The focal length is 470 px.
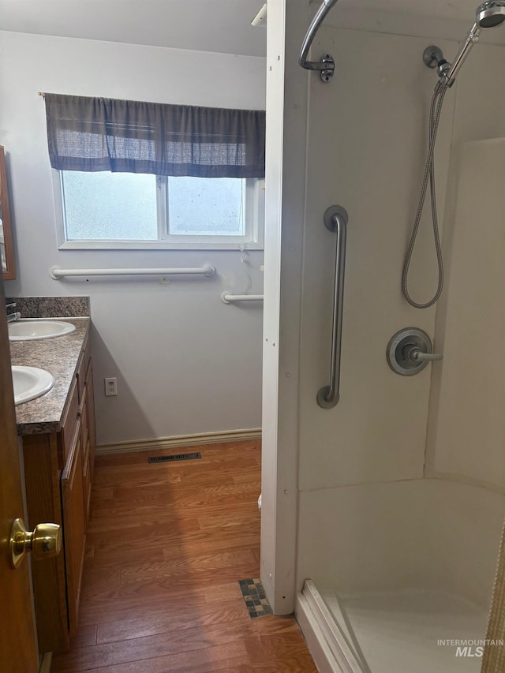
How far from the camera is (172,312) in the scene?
286 centimetres

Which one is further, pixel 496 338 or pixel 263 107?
pixel 263 107

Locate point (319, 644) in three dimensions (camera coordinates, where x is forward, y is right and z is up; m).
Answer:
(1.42, 0.20, -0.95)

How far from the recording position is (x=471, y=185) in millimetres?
1463

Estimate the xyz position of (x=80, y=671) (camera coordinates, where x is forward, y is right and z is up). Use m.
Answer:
(1.43, -0.53, -1.03)

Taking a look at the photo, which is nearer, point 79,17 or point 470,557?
point 470,557

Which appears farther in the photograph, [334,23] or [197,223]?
[197,223]

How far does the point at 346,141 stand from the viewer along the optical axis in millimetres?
1384

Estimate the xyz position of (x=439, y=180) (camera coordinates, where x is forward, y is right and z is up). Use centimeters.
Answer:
(146, 59, 49)

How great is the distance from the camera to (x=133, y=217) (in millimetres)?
2762

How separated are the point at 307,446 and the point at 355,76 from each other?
114 centimetres

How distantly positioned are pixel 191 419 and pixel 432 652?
1891 millimetres

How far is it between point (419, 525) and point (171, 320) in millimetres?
1800

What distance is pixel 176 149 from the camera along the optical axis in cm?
265

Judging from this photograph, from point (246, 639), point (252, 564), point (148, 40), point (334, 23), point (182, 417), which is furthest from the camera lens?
point (182, 417)

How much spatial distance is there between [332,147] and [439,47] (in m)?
0.44

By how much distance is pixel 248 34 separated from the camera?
7.99 feet

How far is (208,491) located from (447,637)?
4.29 ft

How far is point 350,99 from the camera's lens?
1.36 m

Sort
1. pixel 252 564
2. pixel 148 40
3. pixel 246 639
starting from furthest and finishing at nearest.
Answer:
pixel 148 40, pixel 252 564, pixel 246 639

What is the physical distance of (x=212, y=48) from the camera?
262cm

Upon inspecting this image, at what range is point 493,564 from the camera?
5.15 ft

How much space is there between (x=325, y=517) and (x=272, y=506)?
185 mm
